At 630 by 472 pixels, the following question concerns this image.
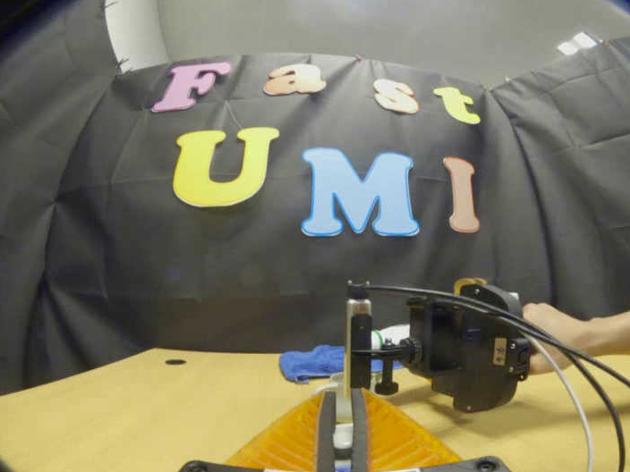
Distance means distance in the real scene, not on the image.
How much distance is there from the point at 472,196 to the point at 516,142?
0.428 m

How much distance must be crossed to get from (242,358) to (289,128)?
2.669 feet

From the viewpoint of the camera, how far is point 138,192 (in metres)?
0.791

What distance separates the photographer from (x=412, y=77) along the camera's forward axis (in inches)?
41.24

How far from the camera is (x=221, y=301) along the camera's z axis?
30.16 inches

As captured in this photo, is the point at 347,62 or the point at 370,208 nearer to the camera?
the point at 370,208

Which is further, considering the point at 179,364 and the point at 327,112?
the point at 327,112

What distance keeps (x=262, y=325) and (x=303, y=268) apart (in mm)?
219

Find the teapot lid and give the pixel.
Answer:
(344, 437)

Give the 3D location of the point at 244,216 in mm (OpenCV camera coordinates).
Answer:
(-202, -65, 814)

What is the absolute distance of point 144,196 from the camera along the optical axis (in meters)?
0.791

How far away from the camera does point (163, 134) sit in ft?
2.764

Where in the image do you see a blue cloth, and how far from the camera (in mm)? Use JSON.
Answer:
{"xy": [315, 360], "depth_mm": 581}

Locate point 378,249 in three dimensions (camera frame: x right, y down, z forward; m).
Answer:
(0.185, 0.044, 0.828)

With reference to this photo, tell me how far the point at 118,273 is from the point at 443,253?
3.392 ft

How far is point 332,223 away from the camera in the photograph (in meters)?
0.830

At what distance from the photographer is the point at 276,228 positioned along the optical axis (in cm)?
81.7

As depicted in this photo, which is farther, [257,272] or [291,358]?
[257,272]

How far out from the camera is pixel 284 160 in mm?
866
